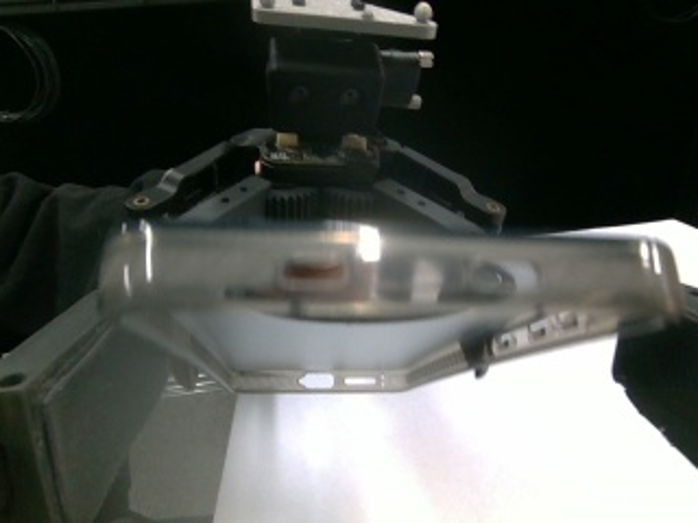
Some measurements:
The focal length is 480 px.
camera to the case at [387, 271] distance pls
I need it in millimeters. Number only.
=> 61
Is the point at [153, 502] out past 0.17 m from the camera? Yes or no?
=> Yes.
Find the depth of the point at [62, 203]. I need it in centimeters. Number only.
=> 34.5
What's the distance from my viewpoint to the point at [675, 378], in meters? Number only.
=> 0.078
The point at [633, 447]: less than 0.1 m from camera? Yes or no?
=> No.
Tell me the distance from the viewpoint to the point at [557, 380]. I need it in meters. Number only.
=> 0.329
